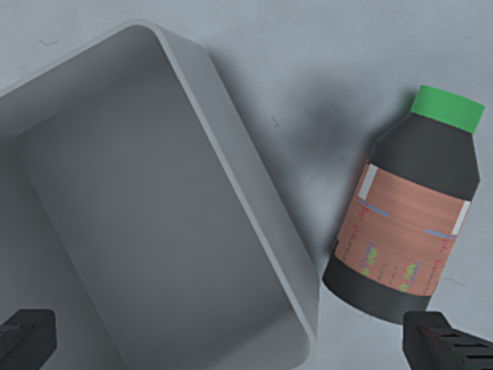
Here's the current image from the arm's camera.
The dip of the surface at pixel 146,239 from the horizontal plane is 0 deg.
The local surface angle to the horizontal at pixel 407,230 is 3 deg.
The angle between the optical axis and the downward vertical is 12 deg.
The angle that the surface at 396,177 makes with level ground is 32 deg.
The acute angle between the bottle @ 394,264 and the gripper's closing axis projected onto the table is 70 deg.
